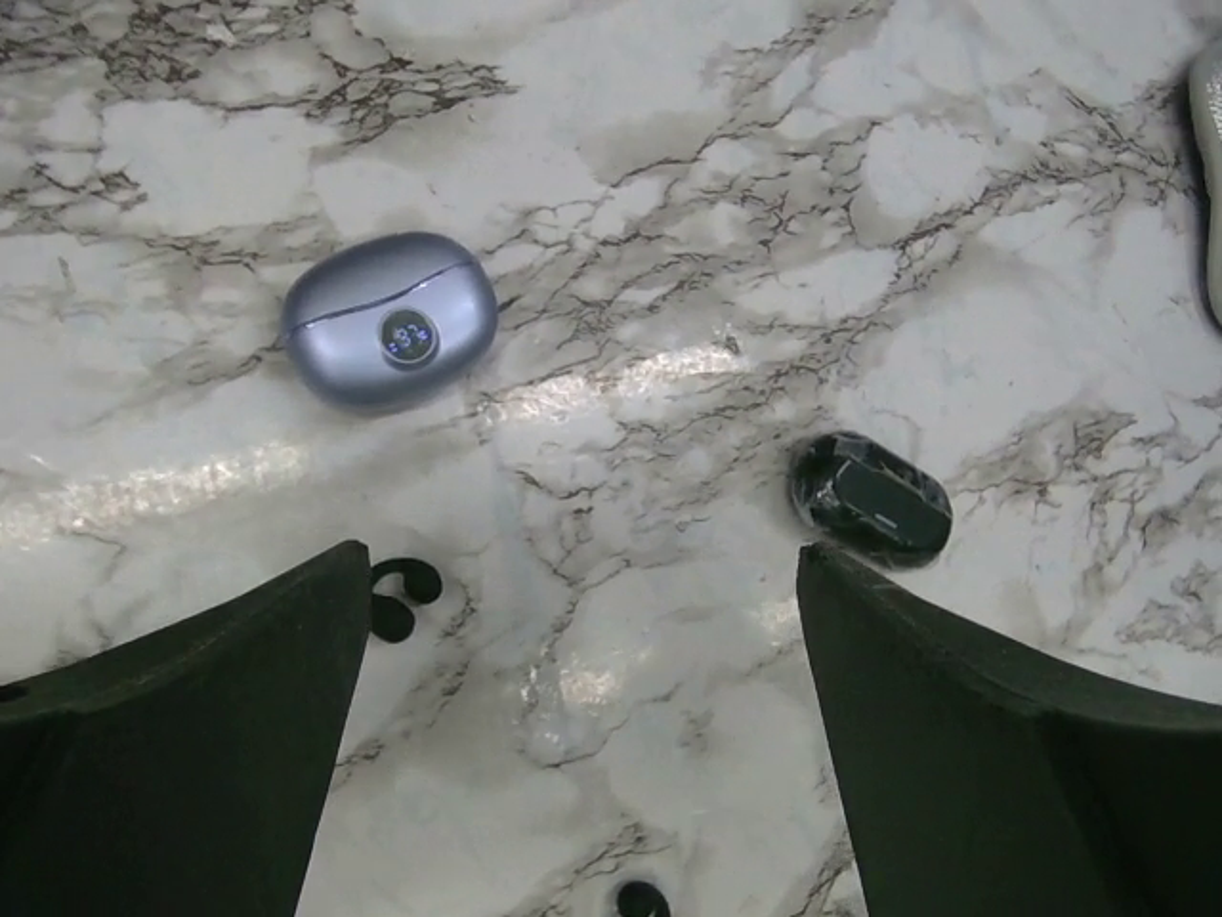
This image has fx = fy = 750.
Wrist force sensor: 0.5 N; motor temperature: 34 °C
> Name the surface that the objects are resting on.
a marble-patterned surface
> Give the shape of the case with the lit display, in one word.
Oval
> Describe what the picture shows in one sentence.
Two dark gripper fingers reach over a white and grey marbled surface holding a shiny bluish-purple case with a small lit display, a small glossy black object, a black curved item and a few things partly cut off at the edges.
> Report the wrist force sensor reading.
The wrist force sensor reads 0.5 N.
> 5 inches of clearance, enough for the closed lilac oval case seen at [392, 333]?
Yes.
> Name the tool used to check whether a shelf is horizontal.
a spirit level
